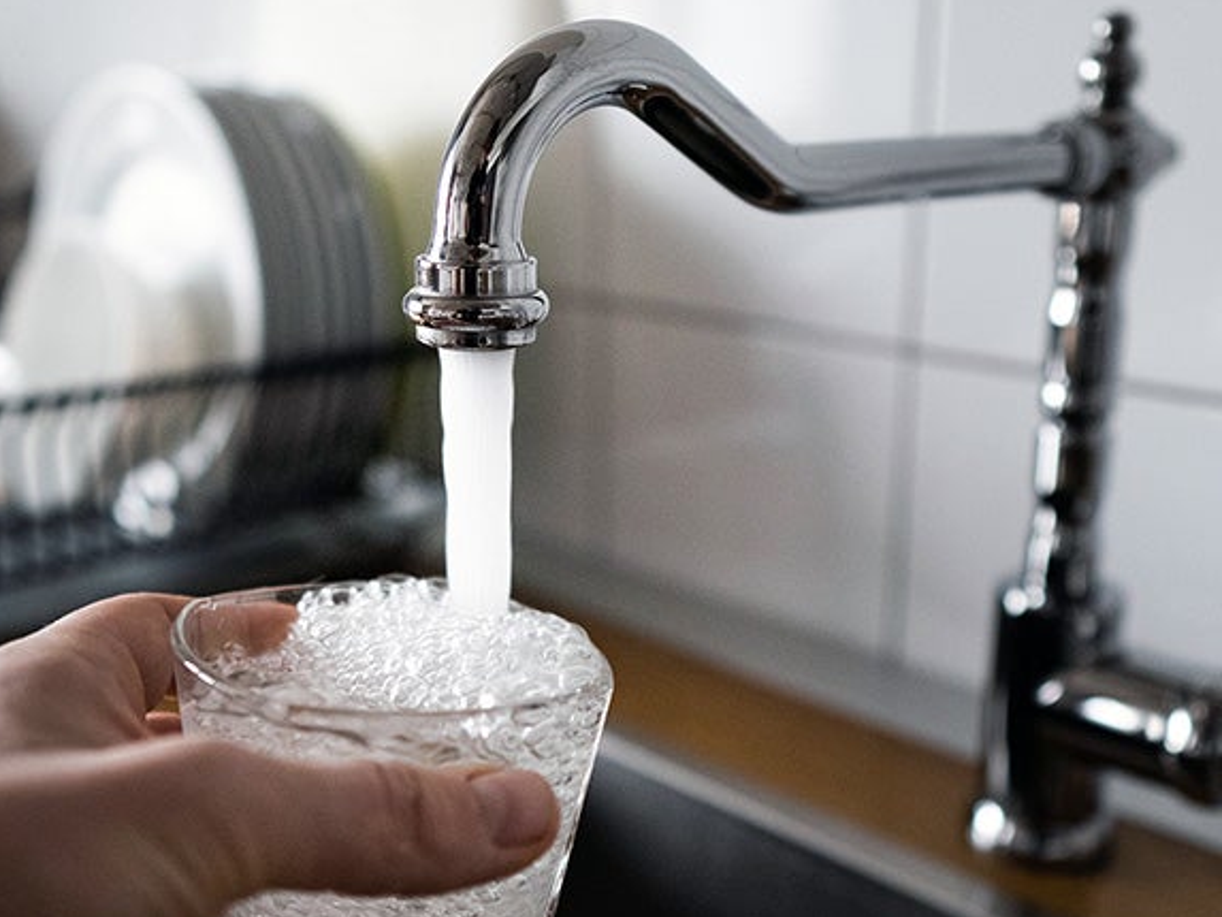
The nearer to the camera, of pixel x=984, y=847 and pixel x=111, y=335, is pixel x=984, y=847.
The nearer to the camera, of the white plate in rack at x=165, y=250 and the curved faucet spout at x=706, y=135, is the curved faucet spout.
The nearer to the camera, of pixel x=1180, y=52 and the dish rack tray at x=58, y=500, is pixel x=1180, y=52.
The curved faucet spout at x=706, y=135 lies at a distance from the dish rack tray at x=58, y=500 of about 50.4 cm.
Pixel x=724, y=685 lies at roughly 92.9 cm from the camera.
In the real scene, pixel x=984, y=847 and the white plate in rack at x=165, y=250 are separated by 47.6 cm, point to point.
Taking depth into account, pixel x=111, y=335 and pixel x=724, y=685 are 32.3 cm apart.
